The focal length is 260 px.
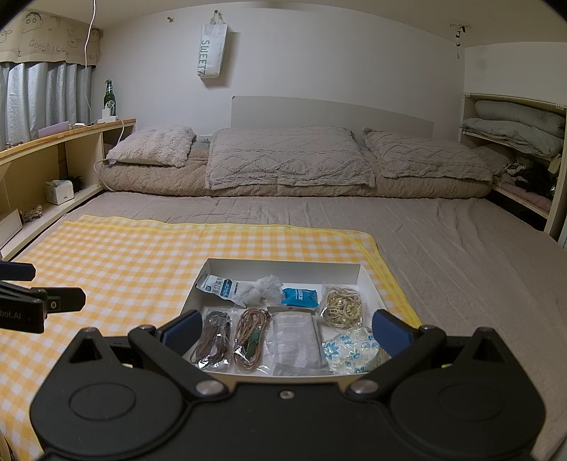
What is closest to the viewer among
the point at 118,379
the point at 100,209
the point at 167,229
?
the point at 118,379

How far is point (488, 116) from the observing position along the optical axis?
106.8cm

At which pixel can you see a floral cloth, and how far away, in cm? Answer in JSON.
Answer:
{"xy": [349, 349], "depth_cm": 33.8}

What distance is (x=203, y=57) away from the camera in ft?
3.188

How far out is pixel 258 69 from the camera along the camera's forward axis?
44.09 inches

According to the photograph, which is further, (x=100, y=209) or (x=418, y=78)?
(x=418, y=78)

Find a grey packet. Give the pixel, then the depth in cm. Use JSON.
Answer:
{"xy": [296, 336], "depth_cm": 37.0}

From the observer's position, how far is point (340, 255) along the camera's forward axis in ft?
2.125

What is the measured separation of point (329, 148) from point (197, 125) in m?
0.708

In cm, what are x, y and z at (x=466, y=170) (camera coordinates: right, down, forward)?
(88.7, -38.0, 106.5)

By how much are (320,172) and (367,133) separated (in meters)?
0.505

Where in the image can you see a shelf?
[557, 195]

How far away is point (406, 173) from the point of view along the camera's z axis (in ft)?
3.500

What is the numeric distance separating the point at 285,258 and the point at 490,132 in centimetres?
131.8

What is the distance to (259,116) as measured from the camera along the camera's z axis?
4.077 feet

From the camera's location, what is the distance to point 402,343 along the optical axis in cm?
9.2

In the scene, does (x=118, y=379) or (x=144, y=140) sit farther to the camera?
(x=144, y=140)

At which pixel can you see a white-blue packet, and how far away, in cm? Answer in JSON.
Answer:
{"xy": [220, 287], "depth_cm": 46.2}

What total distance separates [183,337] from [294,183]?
972 millimetres

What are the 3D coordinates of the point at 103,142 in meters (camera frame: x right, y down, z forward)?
(-0.845, -0.471, 0.906)

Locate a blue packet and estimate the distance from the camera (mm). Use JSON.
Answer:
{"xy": [299, 297], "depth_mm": 461}

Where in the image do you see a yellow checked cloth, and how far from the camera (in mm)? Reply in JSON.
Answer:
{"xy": [124, 262], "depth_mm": 556}

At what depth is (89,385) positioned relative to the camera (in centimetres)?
4.4
